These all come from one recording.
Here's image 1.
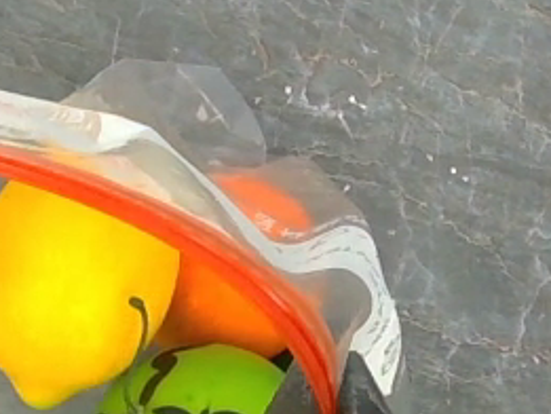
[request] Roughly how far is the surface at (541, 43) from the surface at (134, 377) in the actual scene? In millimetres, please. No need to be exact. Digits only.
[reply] 277
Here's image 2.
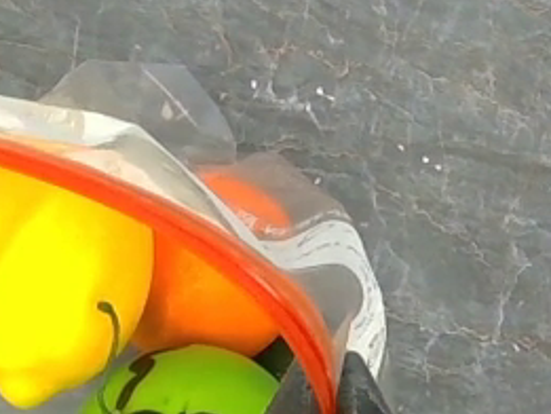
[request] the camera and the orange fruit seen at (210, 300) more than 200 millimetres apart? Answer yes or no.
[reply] yes
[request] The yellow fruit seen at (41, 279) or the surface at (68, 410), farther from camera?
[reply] surface at (68, 410)
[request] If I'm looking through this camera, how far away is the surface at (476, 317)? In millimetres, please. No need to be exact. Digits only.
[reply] 392
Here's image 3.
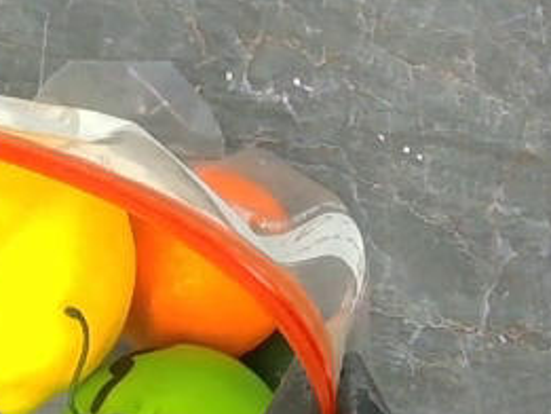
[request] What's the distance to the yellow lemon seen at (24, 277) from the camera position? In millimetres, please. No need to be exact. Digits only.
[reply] 244
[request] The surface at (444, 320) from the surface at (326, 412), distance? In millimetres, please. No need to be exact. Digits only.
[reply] 284
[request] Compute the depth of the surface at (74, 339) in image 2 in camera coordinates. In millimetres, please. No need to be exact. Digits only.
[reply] 251
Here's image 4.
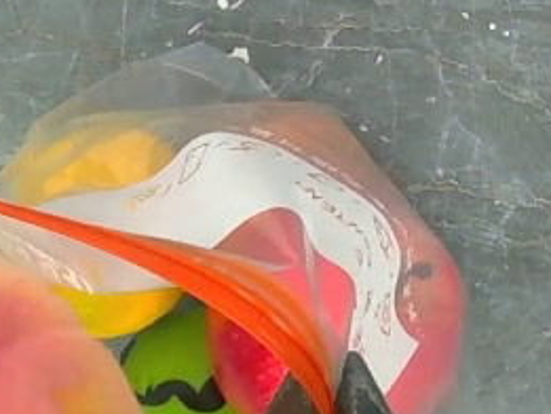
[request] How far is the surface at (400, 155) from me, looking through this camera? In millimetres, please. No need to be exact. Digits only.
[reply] 379
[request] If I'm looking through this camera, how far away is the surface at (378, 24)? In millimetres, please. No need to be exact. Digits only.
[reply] 381
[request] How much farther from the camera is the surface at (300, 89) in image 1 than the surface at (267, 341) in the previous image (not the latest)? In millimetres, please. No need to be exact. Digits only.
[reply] 82
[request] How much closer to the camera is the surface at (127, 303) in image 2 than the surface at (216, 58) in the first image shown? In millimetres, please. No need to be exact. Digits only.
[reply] 126
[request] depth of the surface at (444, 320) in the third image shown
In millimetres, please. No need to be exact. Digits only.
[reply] 385
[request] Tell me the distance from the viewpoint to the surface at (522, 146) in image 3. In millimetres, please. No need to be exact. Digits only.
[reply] 405
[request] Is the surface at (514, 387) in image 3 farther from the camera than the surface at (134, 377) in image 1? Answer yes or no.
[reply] yes
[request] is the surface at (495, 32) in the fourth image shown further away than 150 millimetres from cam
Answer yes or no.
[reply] yes
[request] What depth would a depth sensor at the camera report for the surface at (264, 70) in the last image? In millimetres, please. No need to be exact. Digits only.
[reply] 378
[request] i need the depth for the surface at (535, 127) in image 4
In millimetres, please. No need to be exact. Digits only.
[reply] 383
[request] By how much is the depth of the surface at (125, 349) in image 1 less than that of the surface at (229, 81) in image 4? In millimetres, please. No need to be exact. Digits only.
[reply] 117
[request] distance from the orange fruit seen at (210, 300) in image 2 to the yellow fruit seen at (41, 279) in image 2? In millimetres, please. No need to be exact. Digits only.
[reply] 63
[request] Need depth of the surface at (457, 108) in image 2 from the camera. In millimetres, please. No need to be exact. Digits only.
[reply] 407
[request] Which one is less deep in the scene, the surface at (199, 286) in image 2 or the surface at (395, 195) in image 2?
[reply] surface at (199, 286) in image 2
